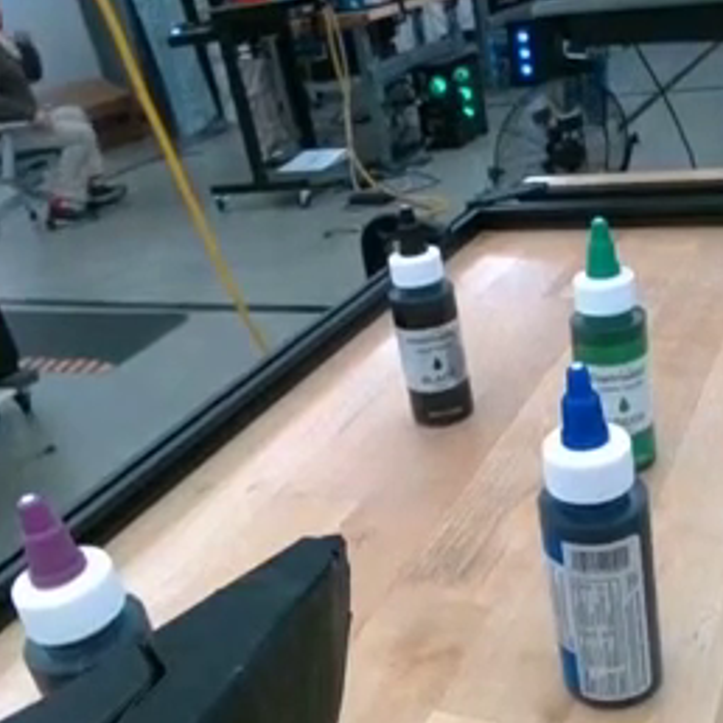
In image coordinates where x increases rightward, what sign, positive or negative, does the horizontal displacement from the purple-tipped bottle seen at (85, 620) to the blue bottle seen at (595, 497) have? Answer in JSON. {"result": "positive"}
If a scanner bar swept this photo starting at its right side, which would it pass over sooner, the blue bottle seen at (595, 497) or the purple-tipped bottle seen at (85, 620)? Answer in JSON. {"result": "the blue bottle"}
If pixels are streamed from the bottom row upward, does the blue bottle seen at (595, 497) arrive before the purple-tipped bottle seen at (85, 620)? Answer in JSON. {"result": "no"}
